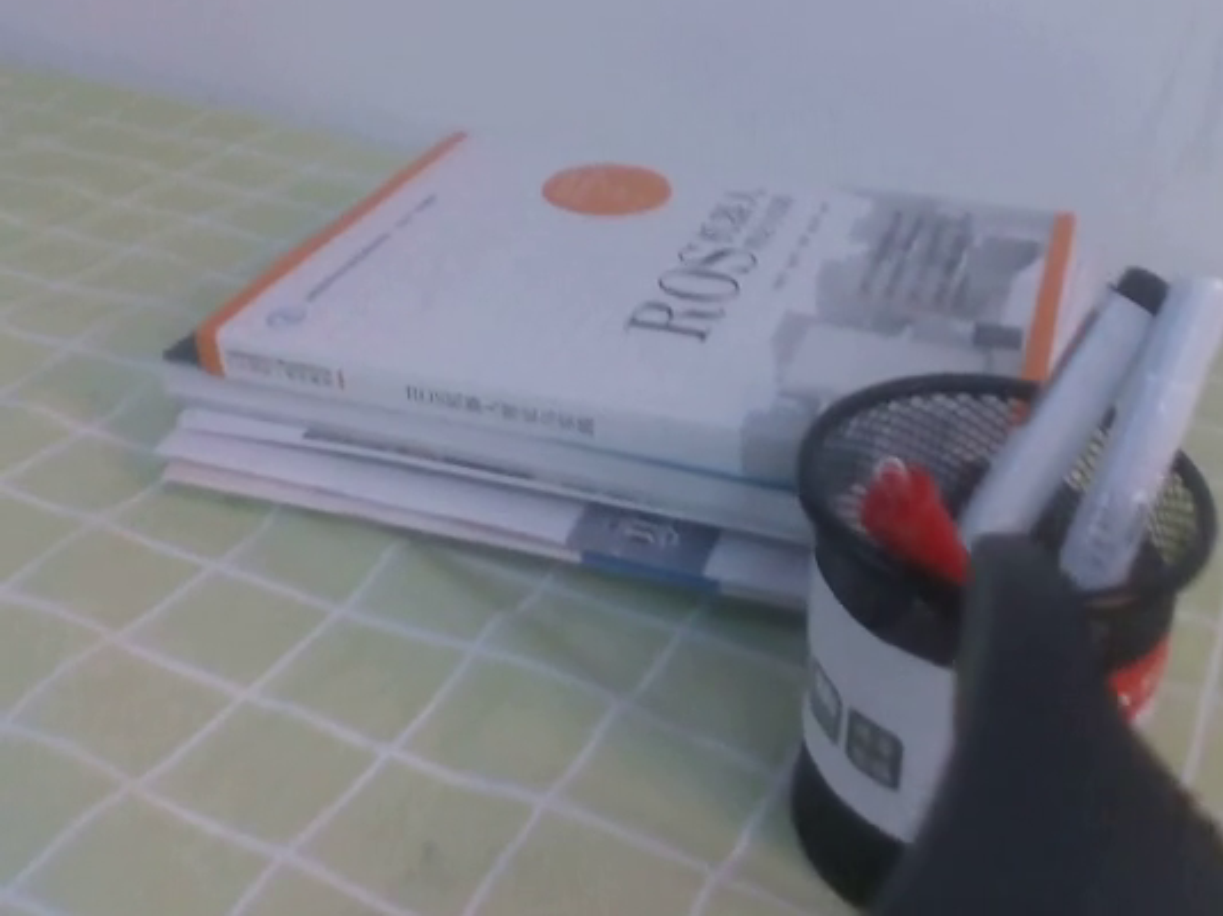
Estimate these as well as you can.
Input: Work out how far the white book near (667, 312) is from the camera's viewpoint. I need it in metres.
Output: It's 0.454 metres away.
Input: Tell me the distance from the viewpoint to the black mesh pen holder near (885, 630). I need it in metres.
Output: Estimated at 0.286 metres.
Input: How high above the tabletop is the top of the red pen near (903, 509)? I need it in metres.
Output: It reaches 0.125 metres.
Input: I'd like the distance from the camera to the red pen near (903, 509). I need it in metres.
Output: Roughly 0.258 metres from the viewpoint.
